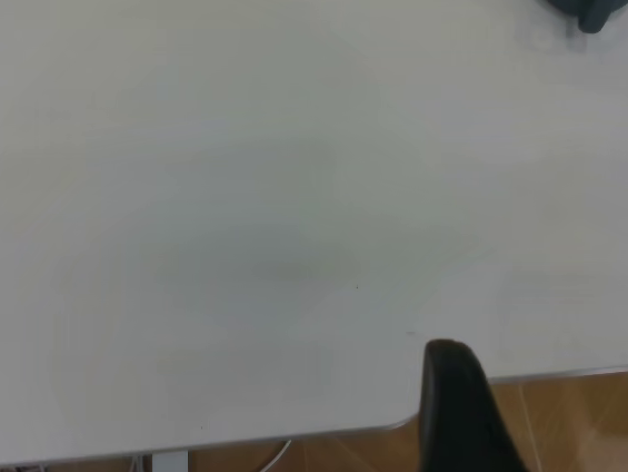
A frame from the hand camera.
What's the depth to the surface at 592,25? 55.1 centimetres
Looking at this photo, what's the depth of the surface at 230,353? 46.3 centimetres
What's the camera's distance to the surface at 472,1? 59.4 centimetres
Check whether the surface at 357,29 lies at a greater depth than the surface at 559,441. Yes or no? no
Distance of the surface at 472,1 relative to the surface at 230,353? 36.7 centimetres
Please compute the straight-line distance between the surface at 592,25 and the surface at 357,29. 18.8 centimetres
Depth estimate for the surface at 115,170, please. 52.0 centimetres
